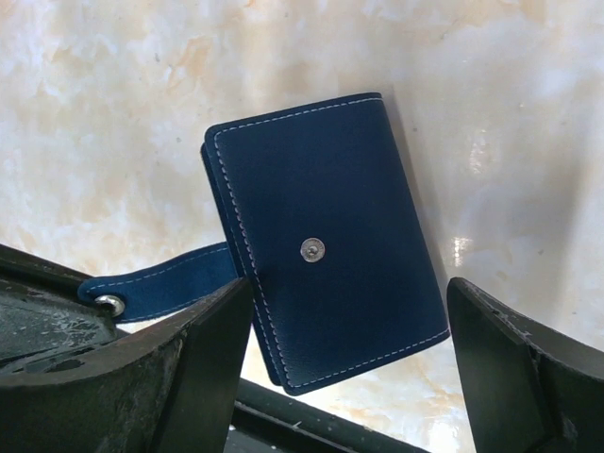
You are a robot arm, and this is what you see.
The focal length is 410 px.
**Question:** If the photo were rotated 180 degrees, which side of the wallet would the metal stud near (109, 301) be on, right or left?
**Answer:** right

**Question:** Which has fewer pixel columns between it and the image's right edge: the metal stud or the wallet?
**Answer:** the wallet

